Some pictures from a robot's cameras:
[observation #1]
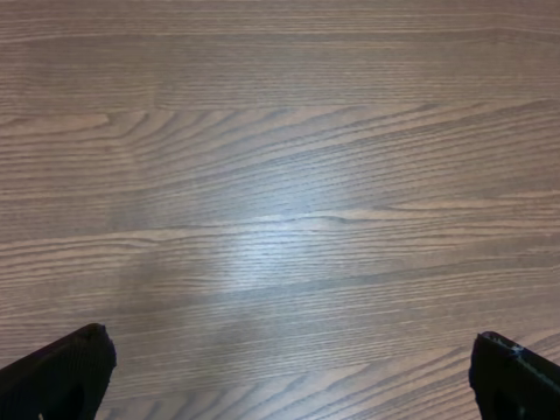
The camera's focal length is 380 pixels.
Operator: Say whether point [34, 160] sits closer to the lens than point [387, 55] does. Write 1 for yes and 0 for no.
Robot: 1
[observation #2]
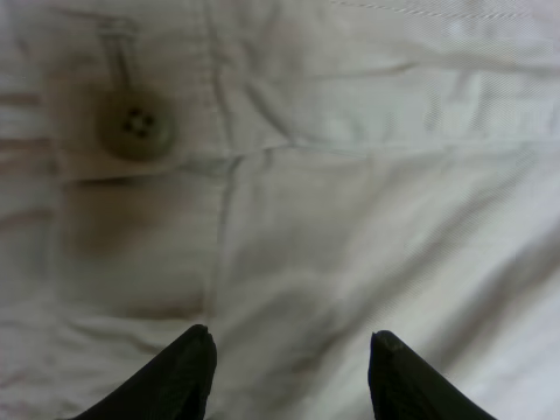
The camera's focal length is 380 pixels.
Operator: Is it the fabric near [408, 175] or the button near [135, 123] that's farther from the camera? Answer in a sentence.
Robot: The more distant is the fabric.
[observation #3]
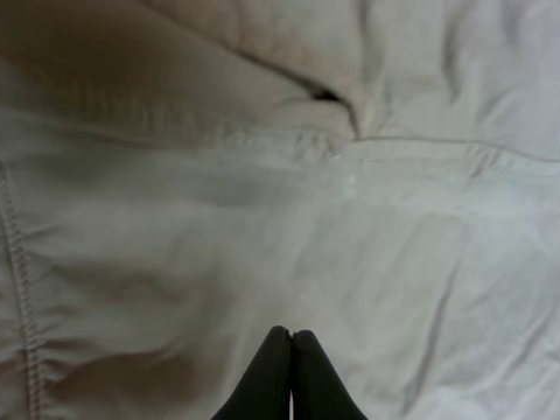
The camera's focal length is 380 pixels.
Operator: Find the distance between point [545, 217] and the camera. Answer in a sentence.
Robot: Point [545, 217] sits about 199 millimeters away.
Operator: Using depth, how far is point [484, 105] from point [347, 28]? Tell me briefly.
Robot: Close to 75 millimeters.
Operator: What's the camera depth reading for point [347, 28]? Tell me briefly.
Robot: Roughly 145 millimeters from the viewpoint.
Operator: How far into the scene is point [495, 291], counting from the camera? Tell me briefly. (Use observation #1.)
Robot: Approximately 426 millimeters.
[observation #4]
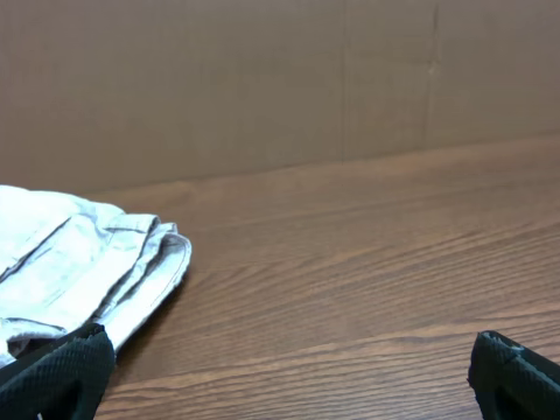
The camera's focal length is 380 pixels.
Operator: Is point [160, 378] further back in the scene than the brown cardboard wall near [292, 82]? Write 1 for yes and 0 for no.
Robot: 0
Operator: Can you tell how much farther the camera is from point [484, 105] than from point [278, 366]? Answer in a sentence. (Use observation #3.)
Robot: I'd say 98 millimeters.
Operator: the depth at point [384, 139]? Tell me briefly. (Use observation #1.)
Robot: Approximately 437 millimeters.
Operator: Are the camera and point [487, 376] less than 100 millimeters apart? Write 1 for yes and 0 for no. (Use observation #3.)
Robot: 0
